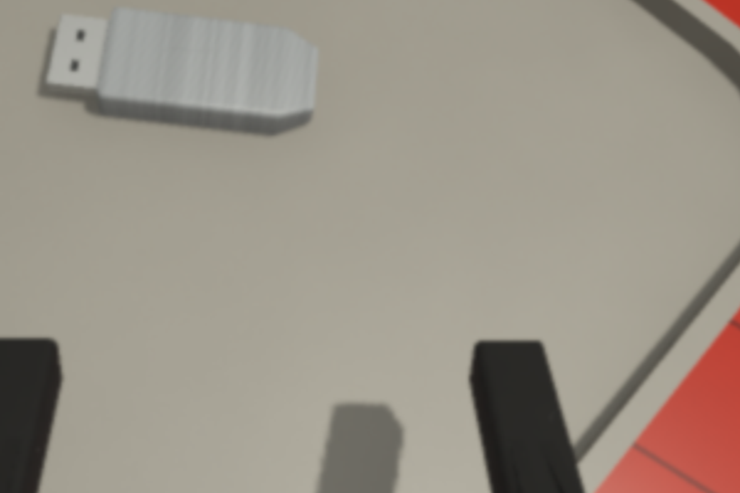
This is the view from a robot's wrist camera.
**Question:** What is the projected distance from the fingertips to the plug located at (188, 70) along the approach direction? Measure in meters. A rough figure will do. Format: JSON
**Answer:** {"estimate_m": 0.06}

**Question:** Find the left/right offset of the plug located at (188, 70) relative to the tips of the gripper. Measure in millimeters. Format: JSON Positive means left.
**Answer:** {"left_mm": 14}

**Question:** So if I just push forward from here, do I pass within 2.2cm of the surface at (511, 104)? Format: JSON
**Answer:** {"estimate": false}

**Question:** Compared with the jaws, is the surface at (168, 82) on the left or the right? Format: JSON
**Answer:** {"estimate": "left"}

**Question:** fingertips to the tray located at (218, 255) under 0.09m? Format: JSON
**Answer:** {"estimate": true}

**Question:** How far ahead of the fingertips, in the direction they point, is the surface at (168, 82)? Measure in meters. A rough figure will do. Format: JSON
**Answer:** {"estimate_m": 0.06}

